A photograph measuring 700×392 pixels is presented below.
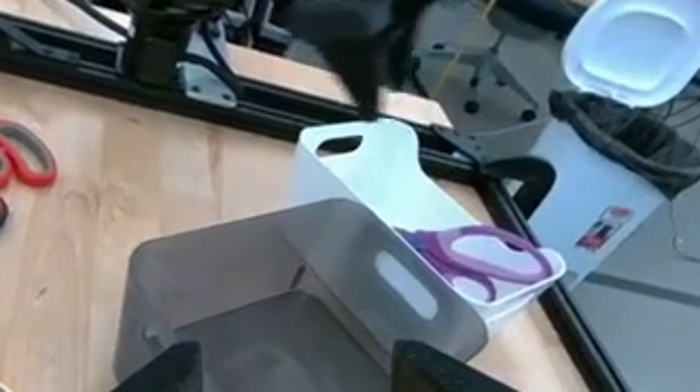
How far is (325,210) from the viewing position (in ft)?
1.563

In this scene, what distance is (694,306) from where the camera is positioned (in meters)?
2.796

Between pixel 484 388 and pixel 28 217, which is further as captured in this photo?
pixel 28 217

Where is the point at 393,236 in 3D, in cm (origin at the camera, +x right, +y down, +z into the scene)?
(2.7, 2.7, 46.9)

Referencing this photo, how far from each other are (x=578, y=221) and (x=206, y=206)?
1762 mm

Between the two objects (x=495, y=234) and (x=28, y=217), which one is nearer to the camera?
(x=28, y=217)

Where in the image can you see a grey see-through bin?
(268, 331)

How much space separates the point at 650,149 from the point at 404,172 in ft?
6.043

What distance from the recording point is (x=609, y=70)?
2.244 meters

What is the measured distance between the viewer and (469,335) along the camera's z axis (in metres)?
0.438

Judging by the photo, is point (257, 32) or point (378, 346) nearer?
point (378, 346)

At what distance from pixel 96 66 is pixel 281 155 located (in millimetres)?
189

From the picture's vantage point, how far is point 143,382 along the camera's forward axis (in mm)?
83

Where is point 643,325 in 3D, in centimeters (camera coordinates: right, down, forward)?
(98.2, 44.8, 250.9)

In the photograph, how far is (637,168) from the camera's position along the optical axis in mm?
2022

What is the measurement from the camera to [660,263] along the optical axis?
9.721ft

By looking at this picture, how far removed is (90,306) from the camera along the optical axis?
1.344 feet

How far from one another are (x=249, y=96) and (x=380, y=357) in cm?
31.8
